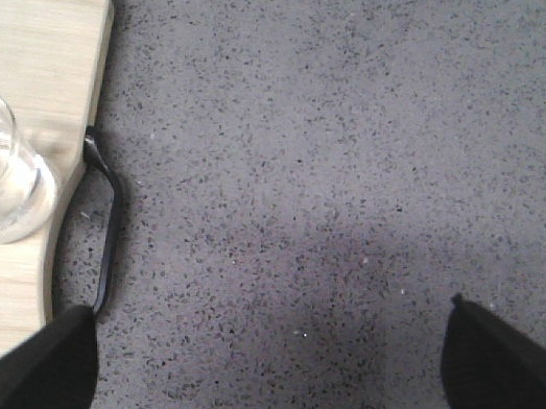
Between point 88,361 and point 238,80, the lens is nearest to point 88,361.
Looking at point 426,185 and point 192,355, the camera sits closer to point 192,355.
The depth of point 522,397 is 3.4 inches.
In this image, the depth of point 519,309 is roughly 10.5 inches.
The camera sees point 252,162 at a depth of 10.7 inches.
